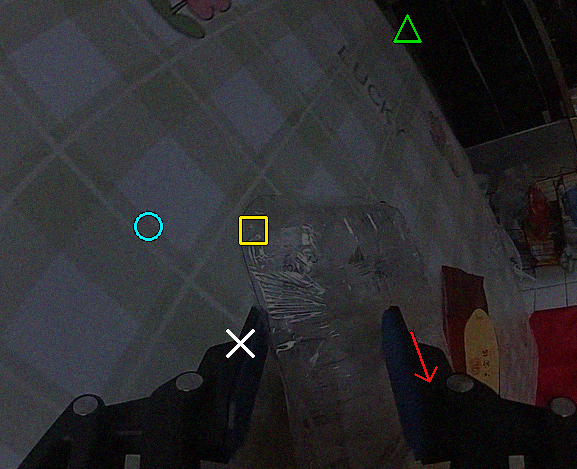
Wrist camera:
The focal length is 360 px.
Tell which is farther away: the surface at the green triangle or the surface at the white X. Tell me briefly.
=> I think the surface at the green triangle.
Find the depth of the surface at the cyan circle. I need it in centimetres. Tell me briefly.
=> Around 11.9 centimetres.
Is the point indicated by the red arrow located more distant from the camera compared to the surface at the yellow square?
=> no
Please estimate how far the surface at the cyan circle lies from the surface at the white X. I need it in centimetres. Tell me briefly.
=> My estimate is 5.2 centimetres.
